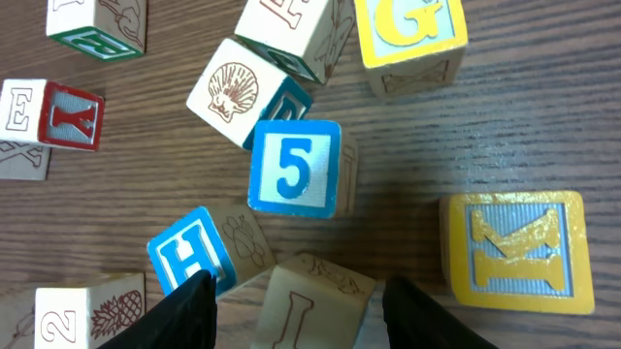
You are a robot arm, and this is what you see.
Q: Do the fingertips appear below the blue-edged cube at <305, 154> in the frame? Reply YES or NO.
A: YES
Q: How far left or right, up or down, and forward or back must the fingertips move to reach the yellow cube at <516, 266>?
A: 2 inches right, then 1 inch up, then 0 inches back
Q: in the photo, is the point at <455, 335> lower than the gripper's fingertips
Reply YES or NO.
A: YES
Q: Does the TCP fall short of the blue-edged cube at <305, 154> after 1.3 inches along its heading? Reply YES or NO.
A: NO
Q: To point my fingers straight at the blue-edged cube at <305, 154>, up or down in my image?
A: up
